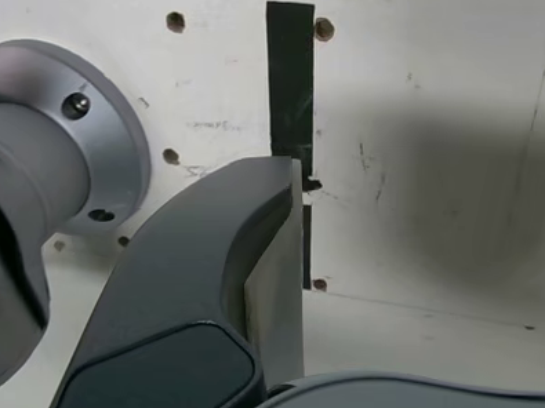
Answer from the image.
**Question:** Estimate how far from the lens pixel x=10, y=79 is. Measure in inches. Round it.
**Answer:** 10 in

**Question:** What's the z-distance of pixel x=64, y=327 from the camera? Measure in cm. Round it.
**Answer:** 37 cm

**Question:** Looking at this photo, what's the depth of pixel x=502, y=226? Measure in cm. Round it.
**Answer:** 25 cm

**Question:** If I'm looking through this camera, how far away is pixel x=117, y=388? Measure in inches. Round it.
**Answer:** 3 in

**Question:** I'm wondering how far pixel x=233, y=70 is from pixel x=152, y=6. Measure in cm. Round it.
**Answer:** 4 cm

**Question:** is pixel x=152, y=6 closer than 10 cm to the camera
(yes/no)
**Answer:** No

